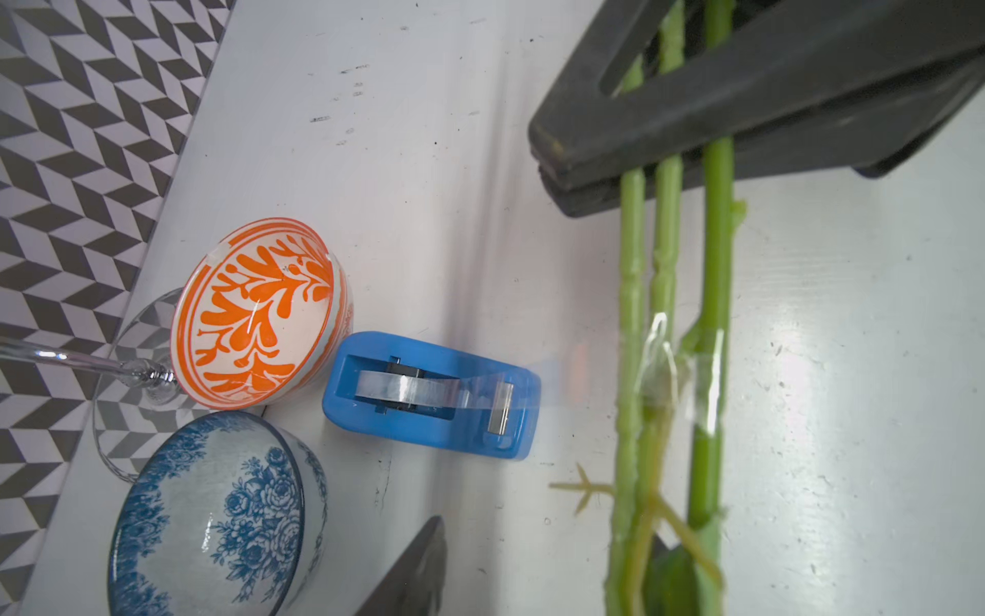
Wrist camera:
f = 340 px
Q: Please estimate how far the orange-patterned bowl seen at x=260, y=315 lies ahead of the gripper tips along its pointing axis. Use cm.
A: about 16.1 centimetres
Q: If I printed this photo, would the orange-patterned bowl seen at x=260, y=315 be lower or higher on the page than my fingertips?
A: higher
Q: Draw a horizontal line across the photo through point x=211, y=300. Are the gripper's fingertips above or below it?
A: below
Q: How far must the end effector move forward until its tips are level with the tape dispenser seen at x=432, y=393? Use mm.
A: about 92 millimetres
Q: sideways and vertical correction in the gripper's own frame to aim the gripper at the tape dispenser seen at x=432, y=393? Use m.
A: 0.050 metres to the left / 0.027 metres down
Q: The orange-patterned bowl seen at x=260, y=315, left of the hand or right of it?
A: left
